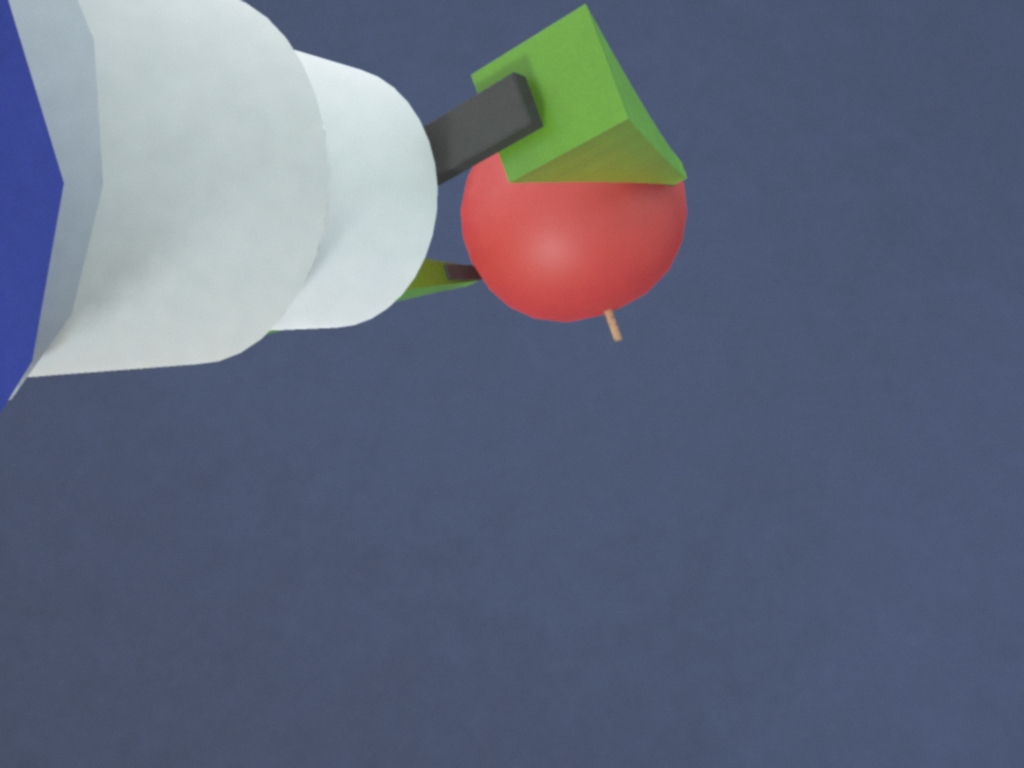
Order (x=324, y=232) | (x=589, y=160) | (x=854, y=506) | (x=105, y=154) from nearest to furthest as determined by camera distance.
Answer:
(x=105, y=154), (x=324, y=232), (x=589, y=160), (x=854, y=506)

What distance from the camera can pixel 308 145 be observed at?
170mm

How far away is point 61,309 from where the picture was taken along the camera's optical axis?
0.132m

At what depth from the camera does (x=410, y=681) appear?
1.239 meters

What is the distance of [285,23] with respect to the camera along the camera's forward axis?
174.4cm

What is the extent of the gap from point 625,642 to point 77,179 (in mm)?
1196

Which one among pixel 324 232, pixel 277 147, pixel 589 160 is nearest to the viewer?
pixel 277 147

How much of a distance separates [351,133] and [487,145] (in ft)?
0.107

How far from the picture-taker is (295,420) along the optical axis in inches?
55.16

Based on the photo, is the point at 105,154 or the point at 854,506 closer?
the point at 105,154

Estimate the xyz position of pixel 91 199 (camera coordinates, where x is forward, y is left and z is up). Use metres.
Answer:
(0.129, 0.053, 0.023)

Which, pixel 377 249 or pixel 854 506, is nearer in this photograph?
pixel 377 249

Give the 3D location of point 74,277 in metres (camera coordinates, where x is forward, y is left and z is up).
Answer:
(0.132, 0.056, 0.014)

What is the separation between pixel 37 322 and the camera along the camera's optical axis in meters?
0.116

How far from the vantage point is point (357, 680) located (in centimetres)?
124.0

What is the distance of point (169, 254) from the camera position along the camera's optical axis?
0.493 feet

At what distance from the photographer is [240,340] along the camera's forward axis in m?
0.181

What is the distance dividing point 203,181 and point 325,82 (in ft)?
0.163

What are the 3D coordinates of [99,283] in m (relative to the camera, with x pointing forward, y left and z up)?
(0.143, 0.057, 0.014)

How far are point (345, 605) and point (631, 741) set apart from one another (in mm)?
384

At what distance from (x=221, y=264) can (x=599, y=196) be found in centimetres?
15.8

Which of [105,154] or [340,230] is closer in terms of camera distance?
[105,154]

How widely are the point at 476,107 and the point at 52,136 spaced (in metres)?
0.104
